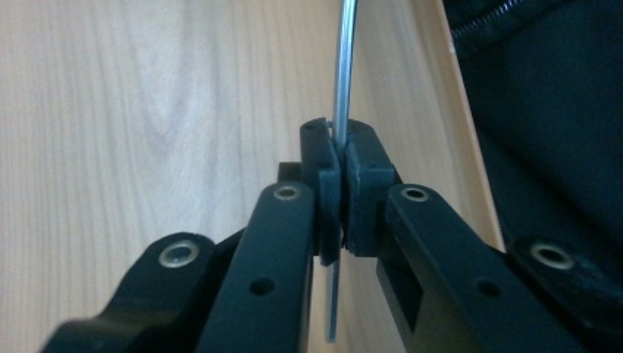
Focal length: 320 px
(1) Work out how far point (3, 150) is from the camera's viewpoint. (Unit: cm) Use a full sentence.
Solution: The distance between the lens and point (3, 150) is 14.8 centimetres.
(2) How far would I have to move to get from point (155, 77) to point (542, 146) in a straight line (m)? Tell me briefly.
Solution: Straight-line distance, point (155, 77) to point (542, 146): 0.198 metres.
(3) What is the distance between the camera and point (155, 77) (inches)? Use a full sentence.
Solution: Looking through the camera, point (155, 77) is about 6.1 inches away.
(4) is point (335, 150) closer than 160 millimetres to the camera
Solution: yes
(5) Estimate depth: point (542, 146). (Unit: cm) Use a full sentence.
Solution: In this image, the depth of point (542, 146) is roughly 16.2 centimetres.
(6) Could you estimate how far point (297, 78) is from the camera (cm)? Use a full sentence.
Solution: Point (297, 78) sits 15.8 centimetres from the camera.
